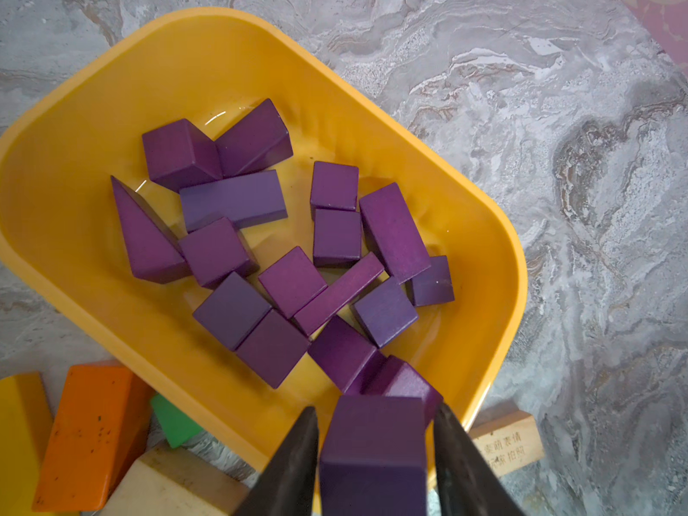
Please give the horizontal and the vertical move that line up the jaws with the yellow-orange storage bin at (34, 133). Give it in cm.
left 16 and up 7
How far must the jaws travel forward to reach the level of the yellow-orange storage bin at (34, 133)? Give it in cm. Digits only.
8
